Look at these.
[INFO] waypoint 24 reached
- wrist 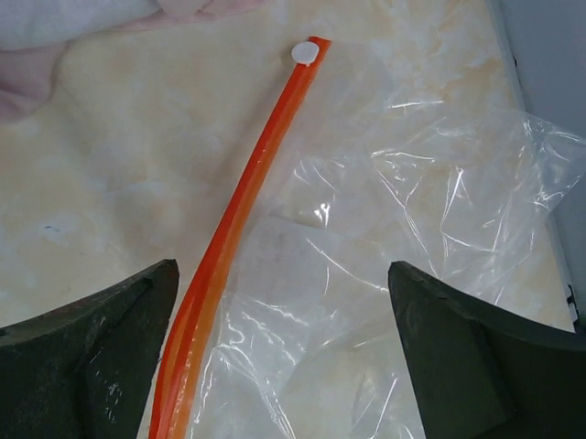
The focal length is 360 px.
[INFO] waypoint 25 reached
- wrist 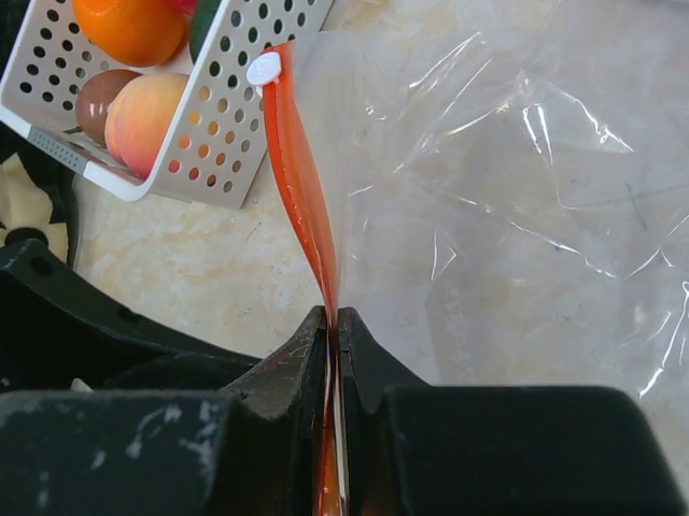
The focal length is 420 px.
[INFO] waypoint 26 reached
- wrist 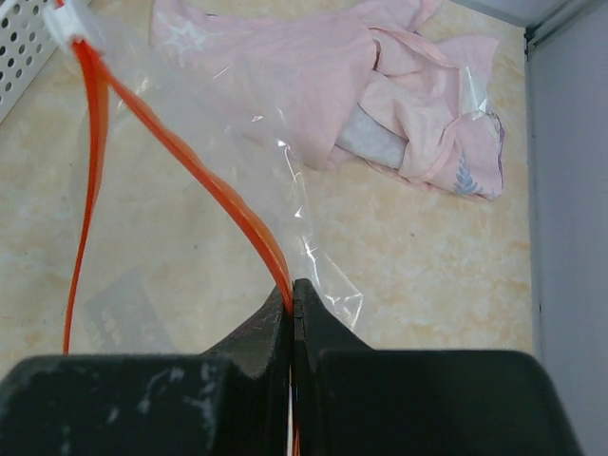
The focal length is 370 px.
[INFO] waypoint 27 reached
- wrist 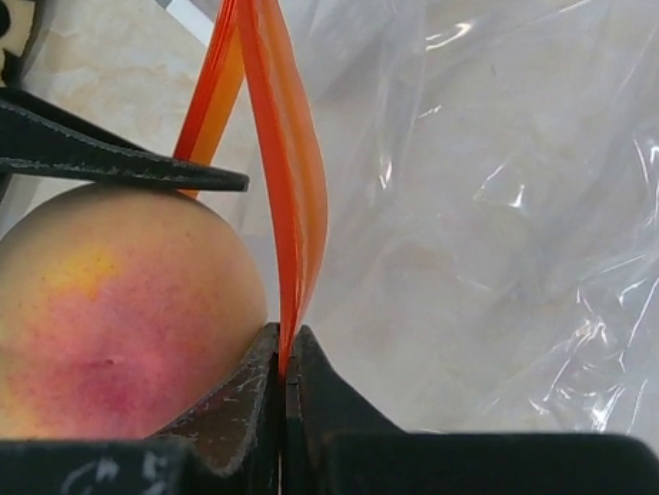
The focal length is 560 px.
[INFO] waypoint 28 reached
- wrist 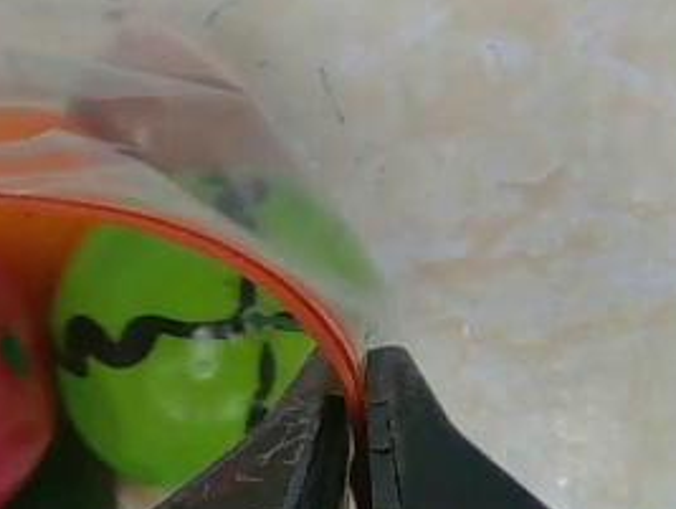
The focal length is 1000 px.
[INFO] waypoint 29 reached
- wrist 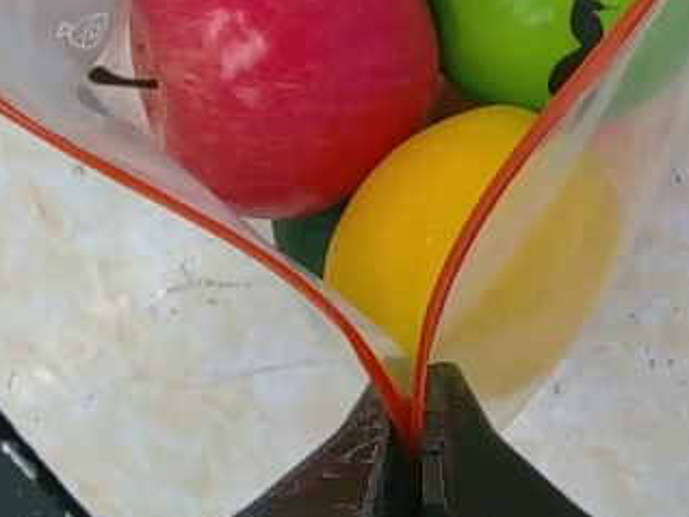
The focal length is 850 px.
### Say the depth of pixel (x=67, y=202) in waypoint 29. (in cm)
34.8 cm.

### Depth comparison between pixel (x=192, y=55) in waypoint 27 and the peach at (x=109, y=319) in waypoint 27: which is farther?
Pixel (x=192, y=55) in waypoint 27.

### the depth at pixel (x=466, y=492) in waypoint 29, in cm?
8.3 cm.

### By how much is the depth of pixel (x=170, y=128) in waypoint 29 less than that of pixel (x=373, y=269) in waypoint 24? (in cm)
5.1 cm.

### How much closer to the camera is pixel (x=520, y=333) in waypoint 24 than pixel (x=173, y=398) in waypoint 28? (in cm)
14.3 cm.

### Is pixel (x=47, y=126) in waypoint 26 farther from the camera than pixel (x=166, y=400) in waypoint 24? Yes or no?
Yes.

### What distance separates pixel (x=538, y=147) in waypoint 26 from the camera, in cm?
51.6 cm.

